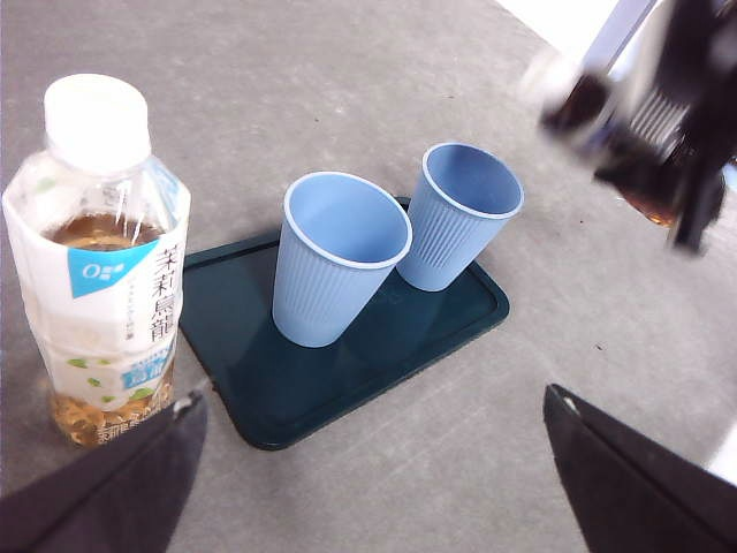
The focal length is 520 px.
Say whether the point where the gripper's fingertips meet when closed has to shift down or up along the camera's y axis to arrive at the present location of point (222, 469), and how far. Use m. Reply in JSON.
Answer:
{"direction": "down", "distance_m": 0.086}

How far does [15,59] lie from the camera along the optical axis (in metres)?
0.480

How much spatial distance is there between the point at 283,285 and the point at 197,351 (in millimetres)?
75

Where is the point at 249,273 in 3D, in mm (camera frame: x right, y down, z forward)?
(-100, -3, 408)

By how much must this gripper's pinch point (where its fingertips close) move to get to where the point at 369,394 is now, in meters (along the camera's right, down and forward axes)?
(-0.007, 0.054, 0.248)

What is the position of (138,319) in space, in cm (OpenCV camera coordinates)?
(-10.0, 1.8, 22.0)

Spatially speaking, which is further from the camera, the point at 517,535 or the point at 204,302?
the point at 204,302

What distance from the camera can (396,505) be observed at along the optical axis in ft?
1.097

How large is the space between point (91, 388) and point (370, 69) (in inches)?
21.68

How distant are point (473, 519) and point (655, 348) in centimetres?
28.4

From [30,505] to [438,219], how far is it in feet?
1.108

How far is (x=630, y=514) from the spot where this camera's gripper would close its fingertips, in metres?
0.055

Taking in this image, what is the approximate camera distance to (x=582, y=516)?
10.4 cm

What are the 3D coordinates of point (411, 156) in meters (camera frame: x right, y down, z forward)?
(0.039, -0.136, 0.586)

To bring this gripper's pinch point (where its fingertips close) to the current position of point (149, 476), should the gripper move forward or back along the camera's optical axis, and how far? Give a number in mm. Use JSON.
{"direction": "back", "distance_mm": 27}

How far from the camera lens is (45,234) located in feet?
0.595

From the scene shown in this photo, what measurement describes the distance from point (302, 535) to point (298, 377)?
0.101m

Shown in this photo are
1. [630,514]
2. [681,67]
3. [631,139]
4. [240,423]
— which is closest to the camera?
[630,514]

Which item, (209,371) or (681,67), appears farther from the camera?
(209,371)

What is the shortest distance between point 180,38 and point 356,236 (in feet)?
1.238

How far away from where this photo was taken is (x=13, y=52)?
19.08 inches

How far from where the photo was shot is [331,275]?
0.310 m

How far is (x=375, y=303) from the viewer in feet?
1.415

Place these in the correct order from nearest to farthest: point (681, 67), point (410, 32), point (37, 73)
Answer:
point (681, 67) → point (37, 73) → point (410, 32)

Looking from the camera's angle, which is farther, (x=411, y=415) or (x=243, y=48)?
(x=243, y=48)

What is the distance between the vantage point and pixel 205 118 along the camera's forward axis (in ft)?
1.683

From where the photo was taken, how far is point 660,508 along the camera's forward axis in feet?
0.259
